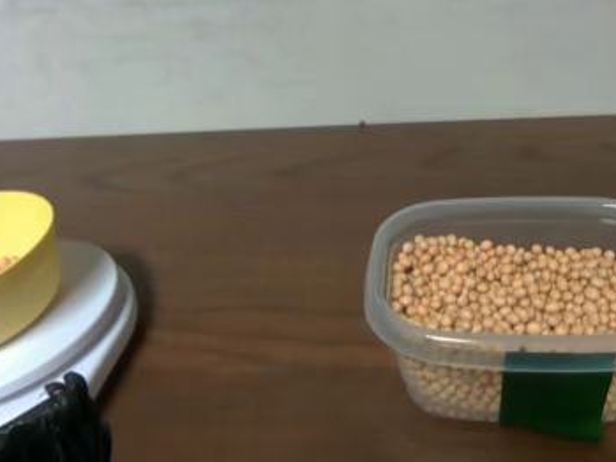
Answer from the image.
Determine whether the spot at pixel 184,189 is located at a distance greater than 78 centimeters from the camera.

no

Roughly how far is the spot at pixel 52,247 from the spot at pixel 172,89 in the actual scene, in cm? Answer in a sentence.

As the crow flies, the spot at pixel 52,247 to the spot at pixel 172,89 is 32.8 centimeters.

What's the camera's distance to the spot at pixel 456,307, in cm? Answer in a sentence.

The z-distance from the camera to the spot at pixel 456,307 is 27.9 centimeters.

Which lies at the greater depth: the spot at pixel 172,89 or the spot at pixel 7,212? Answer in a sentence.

Given the spot at pixel 172,89 and the spot at pixel 7,212, the farther one from the lens is the spot at pixel 172,89.

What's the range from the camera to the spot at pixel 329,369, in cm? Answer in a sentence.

The depth at the spot at pixel 329,369 is 33.2 centimeters.

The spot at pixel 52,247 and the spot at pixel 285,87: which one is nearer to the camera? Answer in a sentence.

Out of the spot at pixel 52,247 and the spot at pixel 285,87, closest to the camera is the spot at pixel 52,247.

